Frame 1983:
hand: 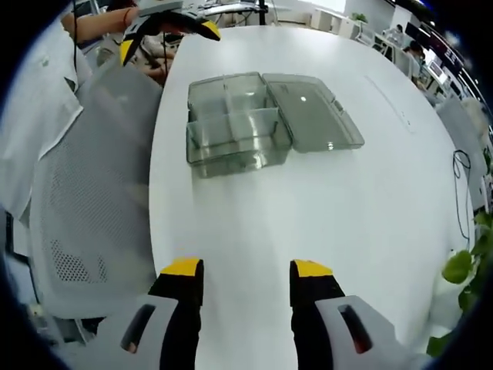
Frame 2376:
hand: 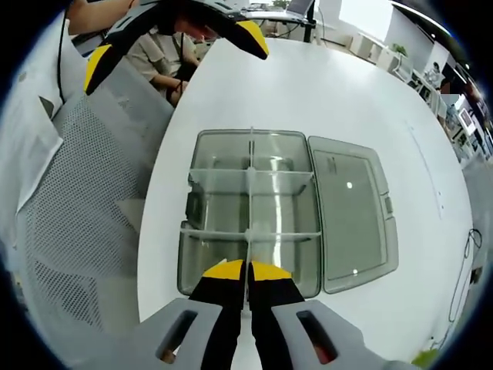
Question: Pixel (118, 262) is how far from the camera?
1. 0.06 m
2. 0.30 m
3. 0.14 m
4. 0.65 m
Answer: 3

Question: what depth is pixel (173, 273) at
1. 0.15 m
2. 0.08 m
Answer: 1

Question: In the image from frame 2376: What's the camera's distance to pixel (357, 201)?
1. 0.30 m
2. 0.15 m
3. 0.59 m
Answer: 2

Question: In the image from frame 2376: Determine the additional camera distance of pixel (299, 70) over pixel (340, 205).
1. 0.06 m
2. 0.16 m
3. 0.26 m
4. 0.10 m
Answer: 2

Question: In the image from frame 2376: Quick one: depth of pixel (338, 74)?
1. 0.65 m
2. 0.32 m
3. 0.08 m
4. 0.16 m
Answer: 2

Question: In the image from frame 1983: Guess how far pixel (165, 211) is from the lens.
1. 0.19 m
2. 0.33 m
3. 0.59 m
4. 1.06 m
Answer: 1

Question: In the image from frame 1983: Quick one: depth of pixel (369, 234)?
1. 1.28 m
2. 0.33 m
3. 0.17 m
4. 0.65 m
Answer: 3

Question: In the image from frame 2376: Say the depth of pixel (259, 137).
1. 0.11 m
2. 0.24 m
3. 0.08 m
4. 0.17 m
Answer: 4

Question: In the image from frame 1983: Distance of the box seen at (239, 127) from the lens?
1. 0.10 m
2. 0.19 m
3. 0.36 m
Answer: 2

